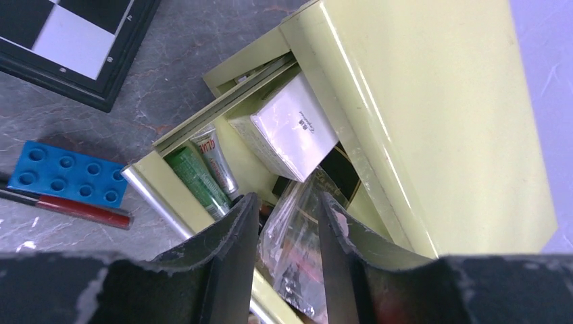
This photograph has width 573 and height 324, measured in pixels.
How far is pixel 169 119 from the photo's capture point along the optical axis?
26.7cm

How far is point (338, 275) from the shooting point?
0.281 feet

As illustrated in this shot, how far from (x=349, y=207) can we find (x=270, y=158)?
100 millimetres

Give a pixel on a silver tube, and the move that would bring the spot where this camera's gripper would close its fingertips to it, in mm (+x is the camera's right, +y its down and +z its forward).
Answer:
(217,162), offset (-50, -19, 58)

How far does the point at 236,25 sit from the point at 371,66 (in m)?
0.20

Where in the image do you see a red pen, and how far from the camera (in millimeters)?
(81, 208), 224 millimeters

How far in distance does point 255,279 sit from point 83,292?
6.05 inches

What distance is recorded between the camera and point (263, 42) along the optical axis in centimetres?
17.6

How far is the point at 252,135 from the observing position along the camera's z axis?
19.5cm

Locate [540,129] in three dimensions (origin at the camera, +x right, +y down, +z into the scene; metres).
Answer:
(0.393, -0.052, 0.455)

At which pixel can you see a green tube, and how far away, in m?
(196, 177), 0.192 m

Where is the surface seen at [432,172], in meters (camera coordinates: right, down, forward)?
(0.090, 0.006, 0.185)

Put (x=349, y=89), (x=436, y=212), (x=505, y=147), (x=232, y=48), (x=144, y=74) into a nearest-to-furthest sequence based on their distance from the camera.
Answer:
1. (x=349, y=89)
2. (x=436, y=212)
3. (x=505, y=147)
4. (x=144, y=74)
5. (x=232, y=48)

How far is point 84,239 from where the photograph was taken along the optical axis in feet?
0.77

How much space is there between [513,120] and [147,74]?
0.30 m

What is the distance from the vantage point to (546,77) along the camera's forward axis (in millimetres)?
437

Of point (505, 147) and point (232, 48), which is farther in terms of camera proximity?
point (232, 48)

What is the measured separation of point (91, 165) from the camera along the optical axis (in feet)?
0.67

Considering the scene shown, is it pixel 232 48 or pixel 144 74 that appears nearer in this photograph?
pixel 144 74

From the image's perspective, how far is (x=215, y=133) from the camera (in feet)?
0.69

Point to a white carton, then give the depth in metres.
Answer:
[294, 128], 0.191 metres

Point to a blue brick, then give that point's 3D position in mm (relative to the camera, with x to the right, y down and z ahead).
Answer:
(64, 171), at (-153, 6, 195)
